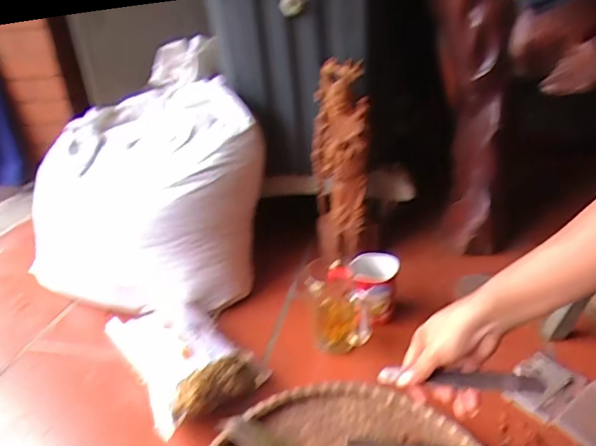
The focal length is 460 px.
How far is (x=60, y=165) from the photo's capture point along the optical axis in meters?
0.931

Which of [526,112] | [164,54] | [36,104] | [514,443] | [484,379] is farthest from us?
[36,104]

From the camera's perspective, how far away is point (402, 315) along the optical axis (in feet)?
2.553

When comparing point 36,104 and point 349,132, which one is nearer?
point 349,132

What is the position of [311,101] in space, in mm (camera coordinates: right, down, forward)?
(26, -230, 875)

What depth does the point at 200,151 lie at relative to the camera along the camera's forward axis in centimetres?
86.6

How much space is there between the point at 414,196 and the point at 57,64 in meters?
1.098

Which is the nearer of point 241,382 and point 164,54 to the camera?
point 241,382

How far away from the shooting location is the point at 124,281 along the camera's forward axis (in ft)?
2.652

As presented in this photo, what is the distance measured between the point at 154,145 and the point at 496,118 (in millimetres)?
622

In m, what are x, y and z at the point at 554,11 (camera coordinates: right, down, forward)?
(0.345, -0.284, 0.619)

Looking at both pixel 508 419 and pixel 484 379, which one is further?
pixel 508 419

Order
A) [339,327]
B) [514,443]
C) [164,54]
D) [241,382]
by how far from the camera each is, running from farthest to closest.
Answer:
[164,54], [339,327], [241,382], [514,443]

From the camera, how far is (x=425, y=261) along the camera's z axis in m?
0.874

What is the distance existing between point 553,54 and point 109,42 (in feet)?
3.451

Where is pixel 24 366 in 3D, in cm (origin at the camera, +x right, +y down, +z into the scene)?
(-44.6, 23.3, 76.0)

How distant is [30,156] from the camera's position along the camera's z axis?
146.9 cm

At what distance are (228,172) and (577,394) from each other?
0.613m

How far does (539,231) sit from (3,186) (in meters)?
1.513

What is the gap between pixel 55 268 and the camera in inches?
37.46

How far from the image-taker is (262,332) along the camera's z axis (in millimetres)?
834

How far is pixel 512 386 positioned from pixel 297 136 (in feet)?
2.361

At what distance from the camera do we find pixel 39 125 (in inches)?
56.53
